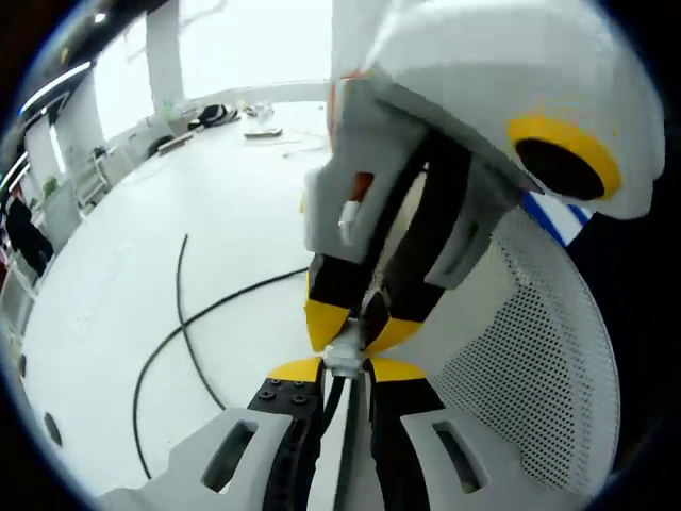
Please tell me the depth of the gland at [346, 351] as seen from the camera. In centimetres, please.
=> about 10.2 cm
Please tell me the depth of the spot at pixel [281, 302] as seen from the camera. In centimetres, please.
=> about 31.5 cm
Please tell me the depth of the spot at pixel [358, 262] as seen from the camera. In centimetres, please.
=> about 8.3 cm
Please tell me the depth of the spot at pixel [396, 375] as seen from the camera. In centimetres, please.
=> about 8.4 cm
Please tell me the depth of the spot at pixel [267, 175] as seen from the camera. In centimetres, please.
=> about 57.1 cm
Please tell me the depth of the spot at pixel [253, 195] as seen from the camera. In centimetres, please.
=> about 50.2 cm
